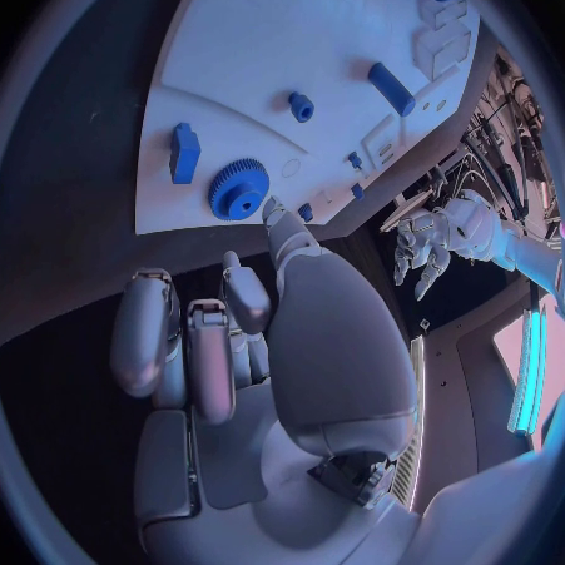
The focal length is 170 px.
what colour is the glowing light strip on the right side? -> cyan
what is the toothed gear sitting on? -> it's sitting on a pale, flat board.
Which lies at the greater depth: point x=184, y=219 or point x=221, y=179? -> point x=184, y=219
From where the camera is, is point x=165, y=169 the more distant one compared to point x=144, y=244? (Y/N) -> N
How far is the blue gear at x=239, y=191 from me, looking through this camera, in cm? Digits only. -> 13.0
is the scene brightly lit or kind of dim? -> kind of dim, with dark corners
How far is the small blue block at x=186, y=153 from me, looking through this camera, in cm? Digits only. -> 6.8
